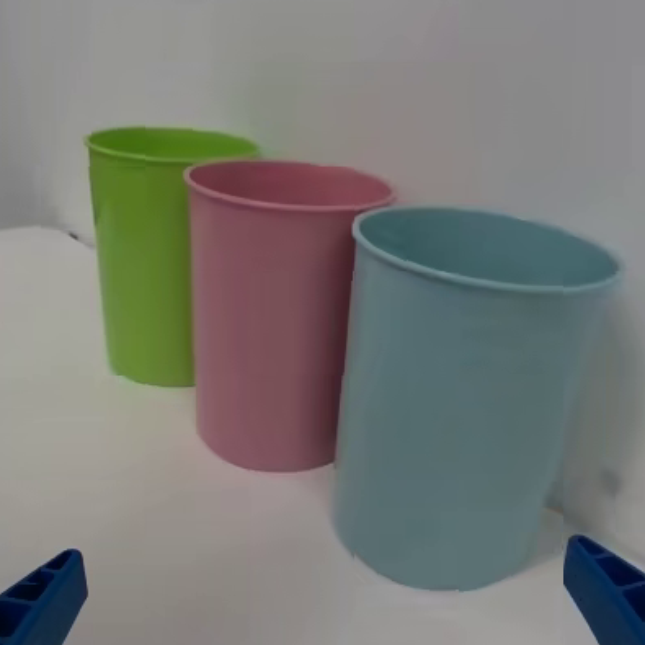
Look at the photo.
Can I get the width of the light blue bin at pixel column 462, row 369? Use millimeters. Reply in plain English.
The estimated width of the light blue bin at pixel column 462, row 369 is 141 millimeters.

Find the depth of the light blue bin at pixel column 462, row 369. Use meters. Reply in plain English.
The camera sees the light blue bin at pixel column 462, row 369 at a depth of 0.352 meters.

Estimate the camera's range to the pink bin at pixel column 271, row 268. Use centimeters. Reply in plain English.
The range from the camera to the pink bin at pixel column 271, row 268 is 44.5 centimeters.

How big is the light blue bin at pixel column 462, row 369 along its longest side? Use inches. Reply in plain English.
Physically, the light blue bin at pixel column 462, row 369 is about 10.4 inches in length.

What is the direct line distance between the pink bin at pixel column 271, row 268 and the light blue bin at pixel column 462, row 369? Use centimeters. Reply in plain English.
The distance separating the pink bin at pixel column 271, row 268 and the light blue bin at pixel column 462, row 369 is roughly 16.2 centimeters.

